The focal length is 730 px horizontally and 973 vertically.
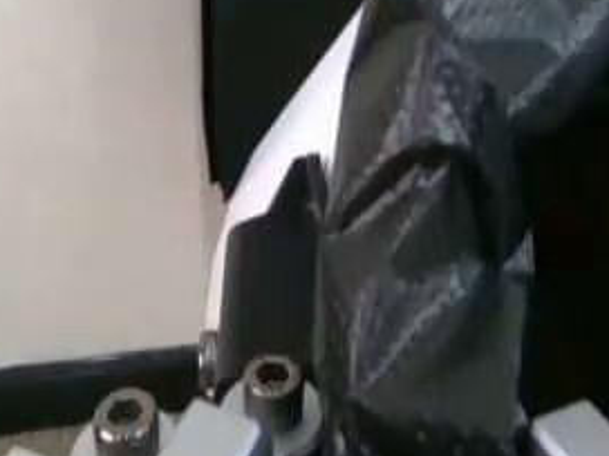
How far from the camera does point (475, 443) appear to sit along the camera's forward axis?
0.083 metres

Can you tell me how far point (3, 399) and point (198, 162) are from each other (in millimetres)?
196

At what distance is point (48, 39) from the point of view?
14.47 inches

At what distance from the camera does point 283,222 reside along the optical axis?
0.423 feet

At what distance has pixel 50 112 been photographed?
0.390 m

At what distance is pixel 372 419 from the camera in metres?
0.085

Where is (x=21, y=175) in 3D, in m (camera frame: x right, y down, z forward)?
(-0.161, -0.022, 0.406)

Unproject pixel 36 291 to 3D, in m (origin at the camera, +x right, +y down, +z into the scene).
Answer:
(-0.170, 0.031, 0.455)

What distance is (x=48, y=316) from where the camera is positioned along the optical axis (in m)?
0.469

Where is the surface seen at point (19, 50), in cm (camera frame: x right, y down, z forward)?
(-14.7, -6.9, 36.7)

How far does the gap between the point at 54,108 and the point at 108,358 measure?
162mm

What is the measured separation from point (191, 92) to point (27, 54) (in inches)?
3.51

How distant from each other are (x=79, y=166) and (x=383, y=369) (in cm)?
35.8

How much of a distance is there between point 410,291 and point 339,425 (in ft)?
0.049

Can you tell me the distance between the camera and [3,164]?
0.400 m

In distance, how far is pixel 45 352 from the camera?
0.485 m

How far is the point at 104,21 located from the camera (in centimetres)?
37.0
